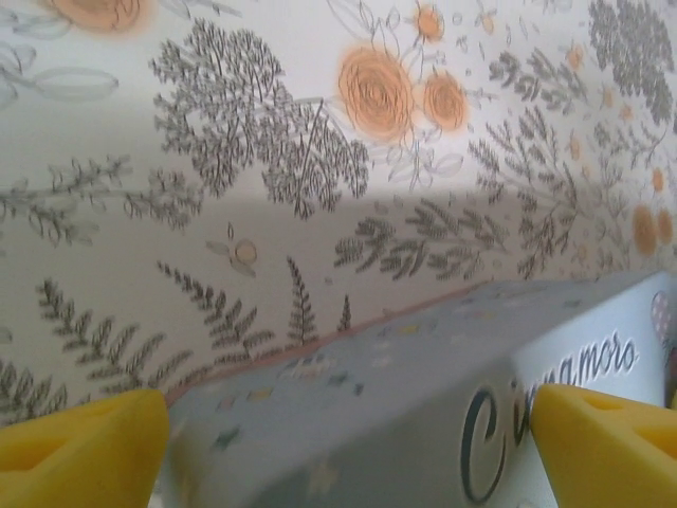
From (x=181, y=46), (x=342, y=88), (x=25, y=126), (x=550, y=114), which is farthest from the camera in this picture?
(x=550, y=114)

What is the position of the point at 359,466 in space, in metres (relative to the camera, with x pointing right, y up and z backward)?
(0.003, -0.035, -0.069)

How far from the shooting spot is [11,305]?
0.341ft

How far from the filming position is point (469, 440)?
0.273ft

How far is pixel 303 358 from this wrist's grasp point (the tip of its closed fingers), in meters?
0.046

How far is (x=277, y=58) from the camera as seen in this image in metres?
0.151

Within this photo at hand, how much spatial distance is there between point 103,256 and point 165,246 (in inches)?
0.67

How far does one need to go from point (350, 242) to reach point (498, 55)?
0.149m

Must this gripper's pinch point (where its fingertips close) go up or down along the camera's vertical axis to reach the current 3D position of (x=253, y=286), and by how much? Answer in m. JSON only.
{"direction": "up", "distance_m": 0.024}

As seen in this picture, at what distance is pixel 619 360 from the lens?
120 millimetres

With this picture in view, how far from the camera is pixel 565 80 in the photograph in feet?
0.869

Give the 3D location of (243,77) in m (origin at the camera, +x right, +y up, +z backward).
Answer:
(-0.034, 0.062, -0.143)

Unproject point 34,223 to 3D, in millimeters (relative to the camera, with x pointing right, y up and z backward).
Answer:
(-82, 8, -108)

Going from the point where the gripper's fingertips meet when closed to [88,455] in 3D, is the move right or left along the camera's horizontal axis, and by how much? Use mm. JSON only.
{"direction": "left", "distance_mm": 44}

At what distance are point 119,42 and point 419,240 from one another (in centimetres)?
13.1

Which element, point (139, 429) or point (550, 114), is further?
point (550, 114)

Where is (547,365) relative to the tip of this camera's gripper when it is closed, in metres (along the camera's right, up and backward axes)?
(0.048, 0.007, -0.006)

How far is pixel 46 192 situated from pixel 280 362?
84 millimetres

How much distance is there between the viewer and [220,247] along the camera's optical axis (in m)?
0.135

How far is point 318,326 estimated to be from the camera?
6.01 inches

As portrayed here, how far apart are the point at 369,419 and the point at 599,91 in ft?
1.036

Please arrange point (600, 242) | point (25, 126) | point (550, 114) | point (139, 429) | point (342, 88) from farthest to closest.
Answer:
point (600, 242) > point (550, 114) > point (342, 88) > point (25, 126) > point (139, 429)

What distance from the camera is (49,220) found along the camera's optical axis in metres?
0.110

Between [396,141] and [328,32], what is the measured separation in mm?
52

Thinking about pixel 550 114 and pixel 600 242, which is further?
pixel 600 242

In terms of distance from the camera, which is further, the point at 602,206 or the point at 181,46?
the point at 602,206

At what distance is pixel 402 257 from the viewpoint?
0.581ft
